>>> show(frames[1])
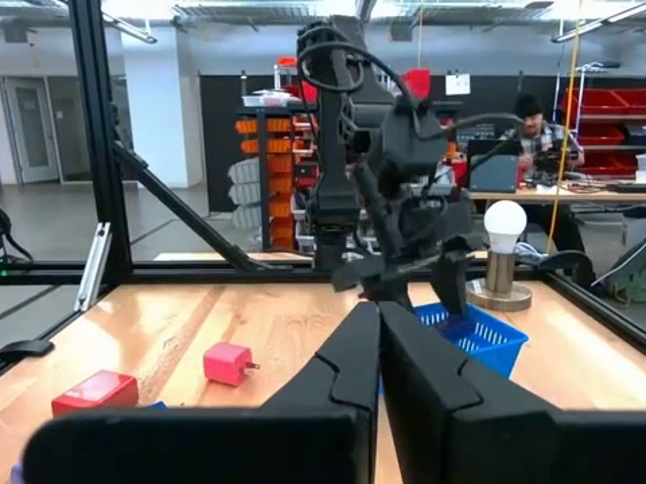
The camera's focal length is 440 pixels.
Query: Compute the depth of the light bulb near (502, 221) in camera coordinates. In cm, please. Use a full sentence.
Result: The camera is separated from the light bulb near (502, 221) by 60.8 centimeters.
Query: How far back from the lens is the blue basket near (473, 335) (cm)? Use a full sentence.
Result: Along the camera's viewing axis, the blue basket near (473, 335) is 48.1 centimeters out.
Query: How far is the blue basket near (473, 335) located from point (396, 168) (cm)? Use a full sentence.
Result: The estimated distance from point (396, 168) to the blue basket near (473, 335) is 21.2 centimeters.
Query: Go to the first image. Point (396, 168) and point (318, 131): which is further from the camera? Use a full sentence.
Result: Between point (396, 168) and point (318, 131), the one lying at greater depth is point (318, 131).
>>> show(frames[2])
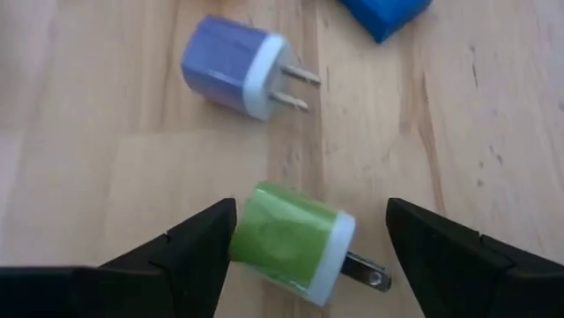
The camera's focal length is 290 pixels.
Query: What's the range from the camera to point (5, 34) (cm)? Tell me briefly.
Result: Looking through the camera, point (5, 34) is about 14.8 centimeters away.
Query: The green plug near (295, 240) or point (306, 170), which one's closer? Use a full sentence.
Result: Point (306, 170) and the green plug near (295, 240) differ in depth, and the closer of them is the green plug near (295, 240).
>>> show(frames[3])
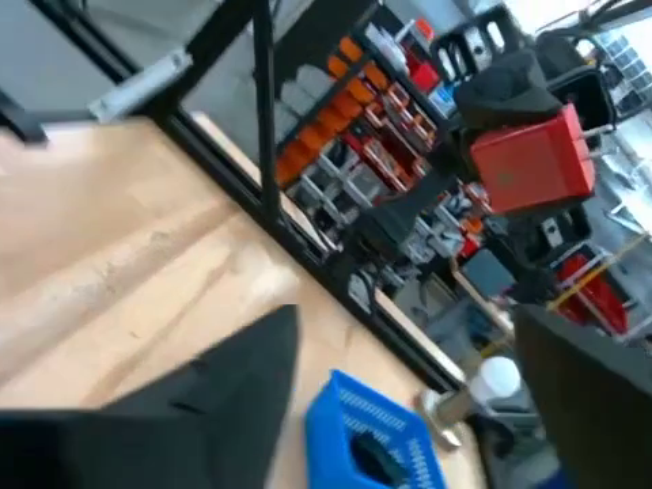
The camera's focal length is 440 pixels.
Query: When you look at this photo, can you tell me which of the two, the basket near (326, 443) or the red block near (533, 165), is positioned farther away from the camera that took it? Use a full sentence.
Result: Between the basket near (326, 443) and the red block near (533, 165), the object deeper in the scene is the basket.
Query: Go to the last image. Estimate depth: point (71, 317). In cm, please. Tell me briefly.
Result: The distance from the camera to point (71, 317) is 33.4 centimeters.
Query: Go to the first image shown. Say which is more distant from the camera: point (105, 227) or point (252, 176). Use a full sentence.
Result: Comparing point (252, 176) and point (105, 227), the more distant object is point (252, 176).
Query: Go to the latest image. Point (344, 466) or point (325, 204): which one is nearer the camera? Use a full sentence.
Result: Of the two, point (344, 466) and point (325, 204), the one nearest the camera is point (344, 466).
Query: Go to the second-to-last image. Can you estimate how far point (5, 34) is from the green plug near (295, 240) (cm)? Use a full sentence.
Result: The distance from the green plug near (295, 240) to point (5, 34) is 18.5 centimeters.
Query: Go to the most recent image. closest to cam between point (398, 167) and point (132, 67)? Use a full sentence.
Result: Measured from the camera, the closer of point (398, 167) and point (132, 67) is point (132, 67).
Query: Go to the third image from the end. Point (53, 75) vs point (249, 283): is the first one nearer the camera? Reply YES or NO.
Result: NO.
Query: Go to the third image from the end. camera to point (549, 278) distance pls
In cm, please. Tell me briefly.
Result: The camera sees point (549, 278) at a depth of 70.4 centimeters.
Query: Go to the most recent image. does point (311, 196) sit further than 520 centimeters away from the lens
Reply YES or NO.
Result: NO.
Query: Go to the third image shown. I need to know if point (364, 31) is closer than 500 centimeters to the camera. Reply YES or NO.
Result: YES.
